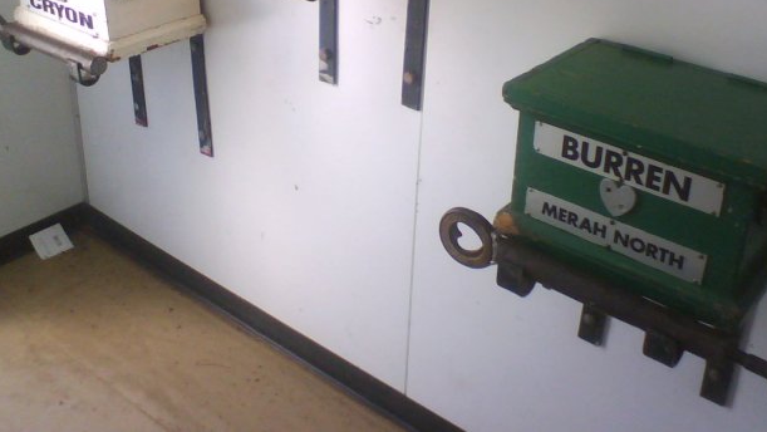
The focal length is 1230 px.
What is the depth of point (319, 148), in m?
2.24
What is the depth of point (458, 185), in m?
2.03
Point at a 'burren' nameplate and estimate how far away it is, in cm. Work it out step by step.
Pixel: (630, 167)
Edge pixels: (535, 135), (721, 200)
Apparent size = √((721 − 535)² + (200 − 135)²) = 197 px
Physical size ≈ 24.9 cm
Distance = focal length × physical size / apparent size = 1230 × 24.9 / 197 = 155.5 cm
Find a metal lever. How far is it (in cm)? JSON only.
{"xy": [610, 303], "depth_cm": 161.9}
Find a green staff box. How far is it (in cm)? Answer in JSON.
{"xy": [659, 175], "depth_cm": 153.4}
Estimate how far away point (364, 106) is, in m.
2.12
